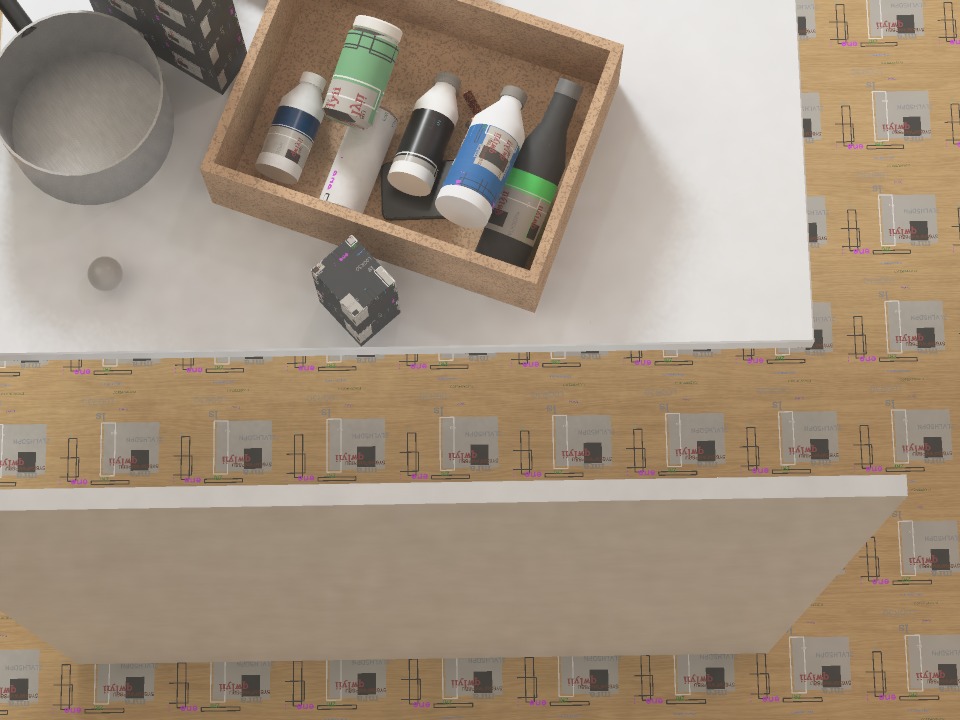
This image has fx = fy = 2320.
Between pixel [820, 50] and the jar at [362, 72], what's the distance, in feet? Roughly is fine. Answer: 4ft.
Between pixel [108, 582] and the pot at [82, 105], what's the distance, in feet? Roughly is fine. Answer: 2ft.
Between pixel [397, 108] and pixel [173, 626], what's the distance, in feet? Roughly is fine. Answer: 2ft.
